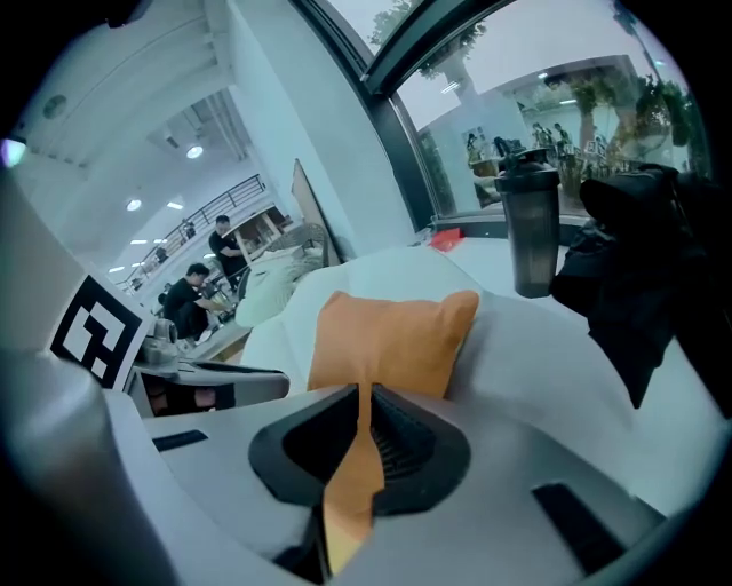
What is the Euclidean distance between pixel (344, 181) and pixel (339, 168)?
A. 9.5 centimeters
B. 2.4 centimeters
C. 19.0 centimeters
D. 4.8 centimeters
D
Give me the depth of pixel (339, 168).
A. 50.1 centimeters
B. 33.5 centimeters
A
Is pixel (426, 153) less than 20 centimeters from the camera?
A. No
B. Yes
A
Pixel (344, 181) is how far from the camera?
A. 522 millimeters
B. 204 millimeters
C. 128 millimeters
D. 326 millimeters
A
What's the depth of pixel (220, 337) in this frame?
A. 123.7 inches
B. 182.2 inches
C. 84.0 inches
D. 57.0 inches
D
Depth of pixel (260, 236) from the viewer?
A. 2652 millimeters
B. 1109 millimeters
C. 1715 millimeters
C
